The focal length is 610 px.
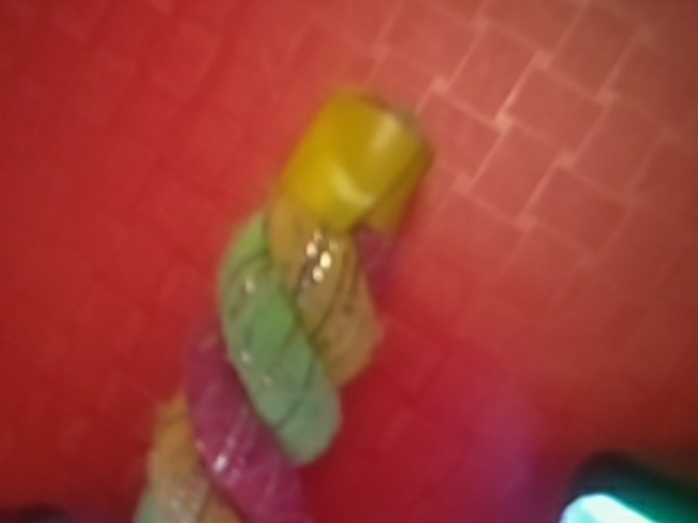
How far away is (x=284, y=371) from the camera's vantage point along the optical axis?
0.069 metres

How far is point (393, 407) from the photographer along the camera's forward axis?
0.262 ft

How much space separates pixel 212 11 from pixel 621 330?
68mm

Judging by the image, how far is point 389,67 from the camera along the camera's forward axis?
0.081 metres

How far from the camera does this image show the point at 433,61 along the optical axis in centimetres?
8.1

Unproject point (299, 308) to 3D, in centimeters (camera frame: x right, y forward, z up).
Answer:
(-0.6, 7.0, -0.5)

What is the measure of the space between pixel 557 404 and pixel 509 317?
0.013 m

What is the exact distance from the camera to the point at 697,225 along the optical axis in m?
0.077

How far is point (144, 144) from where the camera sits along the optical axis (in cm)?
8.4

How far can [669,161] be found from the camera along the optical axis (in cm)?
7.7

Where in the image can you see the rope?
[264,417]

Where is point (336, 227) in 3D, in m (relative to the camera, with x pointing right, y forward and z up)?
(-0.001, 0.071, 0.004)

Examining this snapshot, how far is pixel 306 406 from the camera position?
0.070 metres

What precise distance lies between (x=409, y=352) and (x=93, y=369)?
45 mm

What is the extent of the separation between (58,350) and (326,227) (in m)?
0.045
